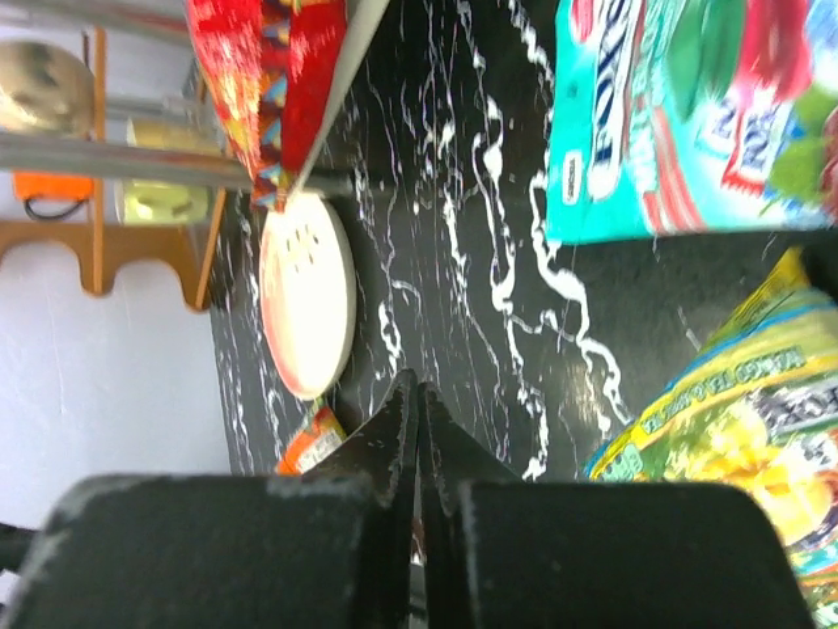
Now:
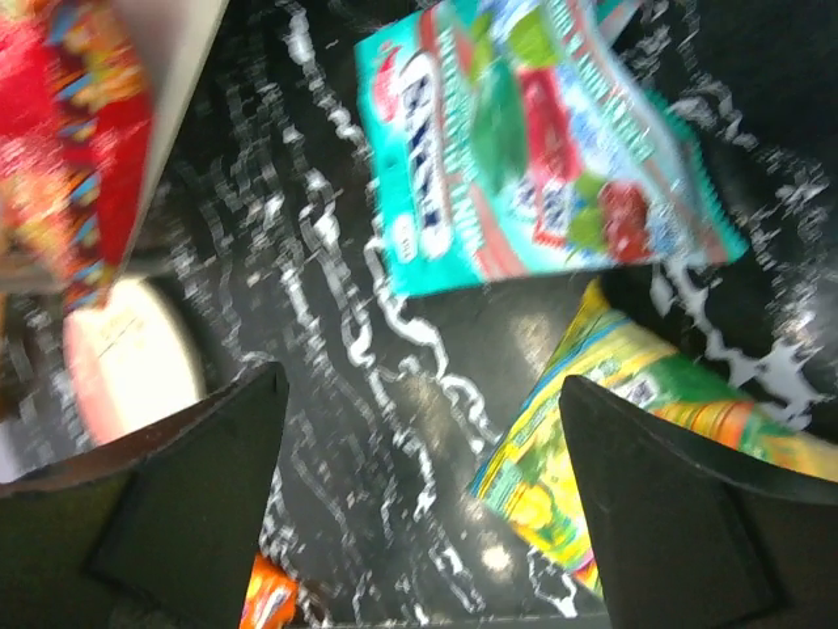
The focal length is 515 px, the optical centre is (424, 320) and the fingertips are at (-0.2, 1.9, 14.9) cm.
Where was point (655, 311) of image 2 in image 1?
out of view
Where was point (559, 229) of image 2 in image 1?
[759, 169]
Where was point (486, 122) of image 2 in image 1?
[693, 28]
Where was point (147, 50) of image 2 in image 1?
out of view
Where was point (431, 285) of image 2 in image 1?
[588, 232]
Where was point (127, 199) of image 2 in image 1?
[313, 108]
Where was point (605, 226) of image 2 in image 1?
[827, 165]
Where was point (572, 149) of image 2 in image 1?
[804, 52]
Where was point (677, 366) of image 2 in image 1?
out of view
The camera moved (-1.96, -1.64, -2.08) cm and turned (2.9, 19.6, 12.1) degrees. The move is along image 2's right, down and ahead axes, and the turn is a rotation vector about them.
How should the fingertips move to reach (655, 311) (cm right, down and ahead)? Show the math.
Same point in image 1: out of view, so can't triangulate
Depth by eye ≈ 22.1 cm
Right of the camera = (x - centre x) * depth / focal length = (655 - 424) * 22.1 / 515 = 9.9 cm
Down from the camera = (y - centre y) * depth / focal length = (311 - 320) * 22.1 / 515 = -0.4 cm
Offset = (right, down, depth) - fingertips = (9.9, -0.4, 22.1) - (-0.2, 1.9, 14.9) = (10.1, -2.3, 7.2) cm
Between the fingers? no
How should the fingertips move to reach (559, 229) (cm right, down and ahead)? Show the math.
Same point in image 1: (759, 169)
Lens distortion: small
Without the rotation = (759, 169) rotated by (-2.9, -19.6, -12.1) degrees = (516, 174)
Parallax in y = 174 - 229 = -55 px
Pixels from centre = 174 - 320 = -146 px
Depth = (focal length * move down - pixels from centre * move ahead) / parallax = (515 * (-1.64) - (-146) * (-2.08)) / (-55) = (-844.6 - 303.68) / (-55) = -1148.28 / (-55) = 20.9 cm
Right of the camera = (x - centre x) * depth / focal length = (559 - 424) * 20.9 / 515 = 5.5 cm
Down from the camera = (y - centre y) * depth / focal length = (229 - 320) * 20.9 / 515 = -3.7 cm
Offset = (right, down, depth) - fingertips = (5.5, -3.7, 20.9) - (-0.2, 1.9, 14.9) = (5.7, -5.6, 6.0) cm
Between the fingers? no
